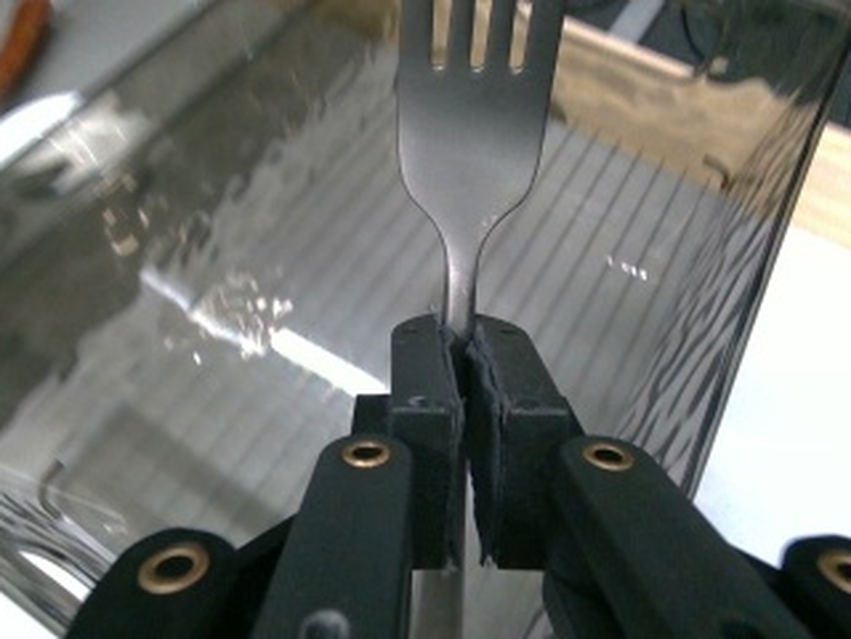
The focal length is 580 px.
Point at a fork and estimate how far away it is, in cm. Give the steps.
Position in the image: (474, 131)
Opposite edges: (401, 162), (536, 168)
Size in pixels = √((536 - 401)² + (168 - 162)²) = 135 px
Actual size ≈ 2.1 cm
Distance = focal length × actual size / size in pixels = 580 × 2.1 / 135 = 9.0 cm
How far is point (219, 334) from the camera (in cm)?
20.7
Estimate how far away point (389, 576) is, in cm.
5.1
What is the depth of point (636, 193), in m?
0.242
